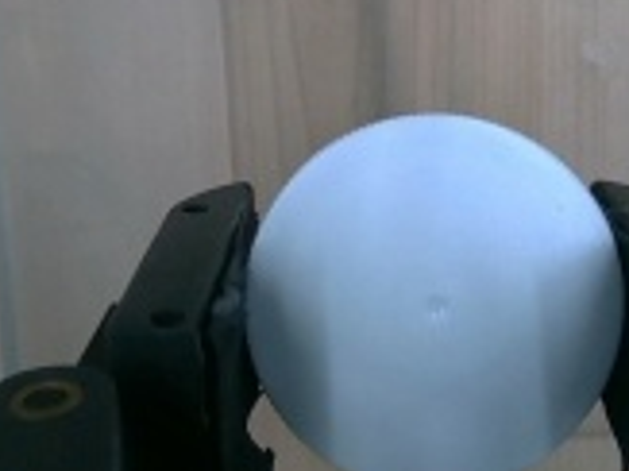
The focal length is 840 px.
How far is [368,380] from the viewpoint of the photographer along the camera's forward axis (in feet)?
0.258

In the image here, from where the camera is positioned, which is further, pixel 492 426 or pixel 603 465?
pixel 603 465

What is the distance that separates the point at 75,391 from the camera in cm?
6.9

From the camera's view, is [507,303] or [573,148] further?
[573,148]

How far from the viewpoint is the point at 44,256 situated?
16.7 centimetres

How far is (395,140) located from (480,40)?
8.0cm

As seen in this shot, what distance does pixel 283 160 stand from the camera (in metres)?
0.158

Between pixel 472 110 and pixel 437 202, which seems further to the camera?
pixel 472 110

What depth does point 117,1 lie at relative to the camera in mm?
156

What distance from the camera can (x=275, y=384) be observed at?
3.25 inches

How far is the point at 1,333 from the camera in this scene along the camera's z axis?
17.1 centimetres

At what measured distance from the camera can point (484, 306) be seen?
76mm

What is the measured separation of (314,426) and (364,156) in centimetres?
2.6

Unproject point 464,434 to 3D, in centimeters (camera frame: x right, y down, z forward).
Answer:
(1.4, 1.9, 7.9)

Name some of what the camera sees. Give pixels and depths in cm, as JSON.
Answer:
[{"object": "bottle", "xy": [430, 322], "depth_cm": 7.7}]

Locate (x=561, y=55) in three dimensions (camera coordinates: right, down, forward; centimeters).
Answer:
(4.5, -3.3, 14.9)

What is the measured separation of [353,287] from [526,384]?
18 mm

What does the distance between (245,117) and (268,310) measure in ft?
0.269
